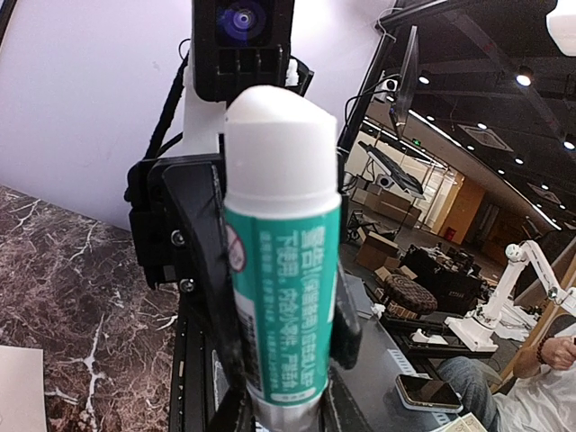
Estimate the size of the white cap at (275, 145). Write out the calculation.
Actual size ~ 2.0 cm
Opposite edges: (226, 145), (336, 145)
Size in the image = 336 - 226 = 110 px
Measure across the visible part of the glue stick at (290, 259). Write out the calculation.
Actual size ~ 2.1 cm
Opposite edges: (229, 259), (337, 259)
Size in the image = 337 - 229 = 108 px
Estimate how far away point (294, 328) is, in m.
0.060
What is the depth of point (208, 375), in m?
0.387
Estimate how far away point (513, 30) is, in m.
1.921
